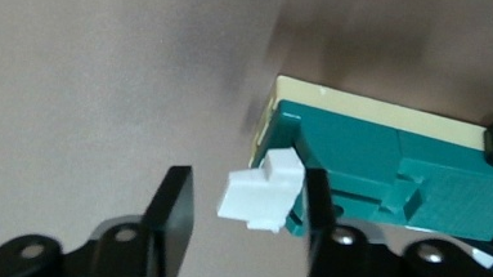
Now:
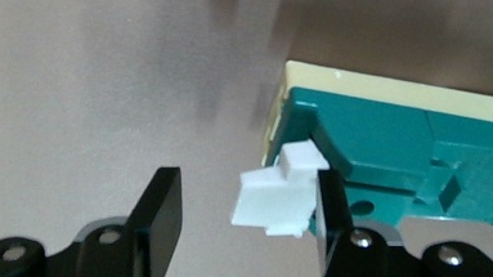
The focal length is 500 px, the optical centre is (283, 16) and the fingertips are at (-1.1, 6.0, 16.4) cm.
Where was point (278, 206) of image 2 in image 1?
[259, 204]
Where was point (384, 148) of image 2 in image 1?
[357, 160]
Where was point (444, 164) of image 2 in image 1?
[409, 178]
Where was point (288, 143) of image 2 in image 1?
[273, 149]
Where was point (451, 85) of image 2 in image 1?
[423, 108]
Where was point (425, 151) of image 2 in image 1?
[393, 165]
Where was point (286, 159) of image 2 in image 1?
[270, 163]
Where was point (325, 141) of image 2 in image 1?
[305, 149]
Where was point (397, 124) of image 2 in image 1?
[370, 139]
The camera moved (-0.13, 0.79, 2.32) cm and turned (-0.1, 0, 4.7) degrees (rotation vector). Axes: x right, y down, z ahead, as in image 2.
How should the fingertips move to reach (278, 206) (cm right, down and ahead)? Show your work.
Match in image 1: (259, 204)
Lens distortion: small
With the camera's turn undone = (259, 204) rotated by (0.1, 0, -4.7) degrees = (274, 204)
Parallax in x = 274 − 278 = -4 px, too small to triangulate
Depth by eye ≈ 16.2 cm
Right of the camera = (x − centre x) × depth / focal length = (278 − 283) × 16.2 / 500 = -0.2 cm
Down from the camera = (y − centre y) × depth / focal length = (206 − 16) × 16.2 / 500 = 6.2 cm
From the fingertips = (right, down, depth) − fingertips = (-0.2, 6.2, 16.2) − (-1.1, 6.0, 16.4) = (0.9, 0.2, -0.2) cm
Between the fingers? yes
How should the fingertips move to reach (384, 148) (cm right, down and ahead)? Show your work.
Match in image 1: (357, 160)
Lens distortion: small, but there's too little parallax to triangulate reliably
Depth by eye ≈ 16.7 cm
Right of the camera = (x − centre x) × depth / focal length = (384 − 283) × 16.7 / 500 = 3.4 cm
Down from the camera = (y − centre y) × depth / focal length = (148 − 16) × 16.7 / 500 = 4.4 cm
From the fingertips = (right, down, depth) − fingertips = (3.4, 4.4, 16.7) − (-1.1, 6.0, 16.4) = (4.5, -1.6, 0.3) cm
Between the fingers? maybe
